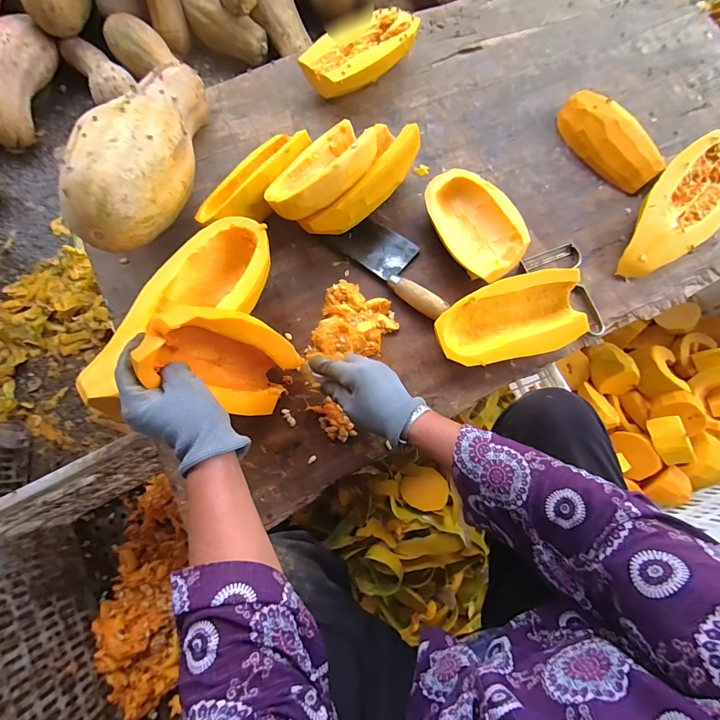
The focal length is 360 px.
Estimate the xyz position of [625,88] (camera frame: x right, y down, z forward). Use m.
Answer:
(0.477, -0.488, 0.645)

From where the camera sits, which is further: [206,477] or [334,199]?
[334,199]

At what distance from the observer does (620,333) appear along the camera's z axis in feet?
2.36

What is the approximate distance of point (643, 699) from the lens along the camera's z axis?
195 millimetres

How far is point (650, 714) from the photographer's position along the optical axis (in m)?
0.19

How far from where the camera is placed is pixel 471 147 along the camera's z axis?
61.5 centimetres

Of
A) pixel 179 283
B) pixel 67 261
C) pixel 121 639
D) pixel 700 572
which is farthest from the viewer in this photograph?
pixel 67 261

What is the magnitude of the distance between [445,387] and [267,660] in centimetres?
35.1

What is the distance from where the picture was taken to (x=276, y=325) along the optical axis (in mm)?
524

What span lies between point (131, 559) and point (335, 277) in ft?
2.13

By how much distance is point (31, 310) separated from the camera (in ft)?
2.80

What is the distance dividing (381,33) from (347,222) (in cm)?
40.9

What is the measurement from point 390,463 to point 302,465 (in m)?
0.16

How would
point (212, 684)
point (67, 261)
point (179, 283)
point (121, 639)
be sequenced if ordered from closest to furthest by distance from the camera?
point (212, 684)
point (179, 283)
point (121, 639)
point (67, 261)

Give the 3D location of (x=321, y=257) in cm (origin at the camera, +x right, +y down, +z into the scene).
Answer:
(-6.1, -16.0, 56.0)

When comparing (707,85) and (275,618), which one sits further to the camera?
(707,85)

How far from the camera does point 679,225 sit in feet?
1.76

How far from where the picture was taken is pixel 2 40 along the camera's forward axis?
0.92 meters

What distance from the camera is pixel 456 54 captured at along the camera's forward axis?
675mm

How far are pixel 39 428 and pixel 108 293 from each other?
0.47 m

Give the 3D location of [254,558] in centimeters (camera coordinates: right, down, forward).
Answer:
(-8.6, 16.2, 29.2)

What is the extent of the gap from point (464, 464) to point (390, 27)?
0.74m

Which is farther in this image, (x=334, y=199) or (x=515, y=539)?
(x=334, y=199)
